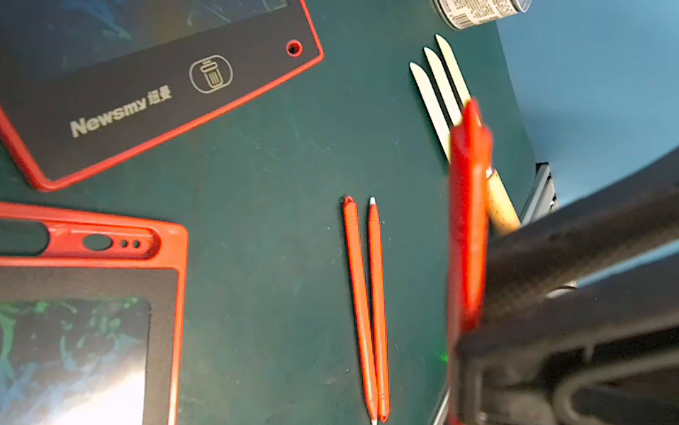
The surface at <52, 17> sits 0.16 meters from the camera.
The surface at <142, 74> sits 0.18 meters from the camera.
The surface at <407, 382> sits 0.30 meters from the camera.
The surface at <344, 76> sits 0.27 meters from the camera.
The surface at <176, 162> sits 0.19 meters from the camera.
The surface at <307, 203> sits 0.24 meters from the camera.
